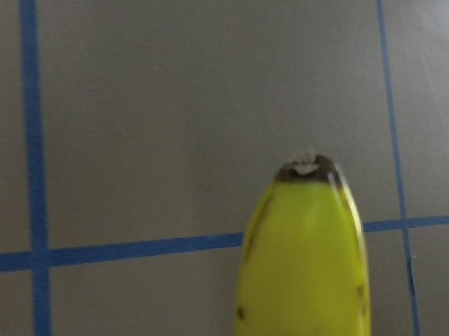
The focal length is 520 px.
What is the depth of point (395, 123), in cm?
58.8
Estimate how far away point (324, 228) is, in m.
0.12
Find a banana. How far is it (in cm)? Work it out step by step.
Pixel: (302, 289)
Edge pixels: (239, 280), (368, 280)
Size in pixels = 368 − 239 = 129 px
Actual size ≈ 3.0 cm
Distance from the camera = focal length × actual size / size in pixels = 520 × 3.0 / 129 = 12.1 cm
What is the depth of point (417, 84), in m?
0.64
